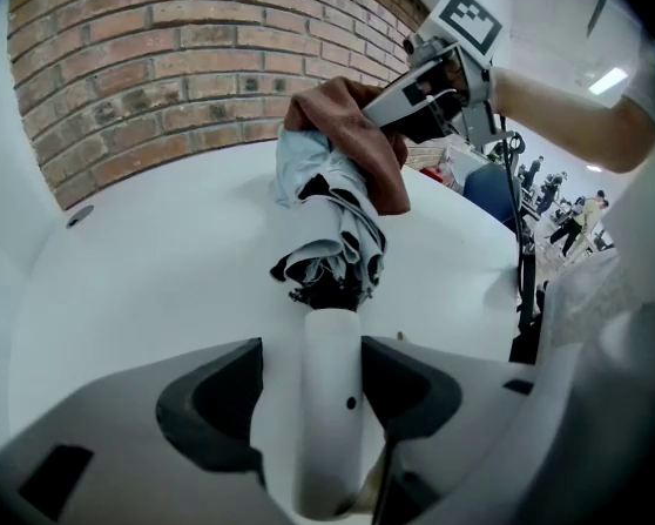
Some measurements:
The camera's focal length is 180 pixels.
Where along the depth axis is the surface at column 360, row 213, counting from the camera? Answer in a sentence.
Relative to the camera, the surface at column 360, row 213 sits at a depth of 4.6 inches.
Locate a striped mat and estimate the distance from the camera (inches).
I can't spot any striped mat.
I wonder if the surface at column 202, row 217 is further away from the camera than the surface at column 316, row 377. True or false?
True
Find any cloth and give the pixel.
column 352, row 135
